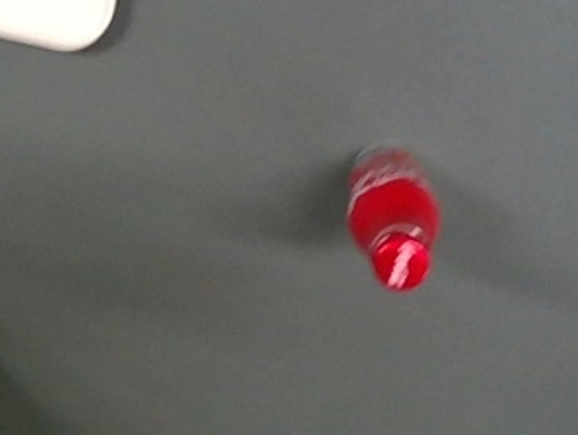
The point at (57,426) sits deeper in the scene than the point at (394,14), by 0.109 metres.
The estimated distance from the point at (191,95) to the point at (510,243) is 0.252 metres.
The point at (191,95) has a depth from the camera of 0.538 metres.
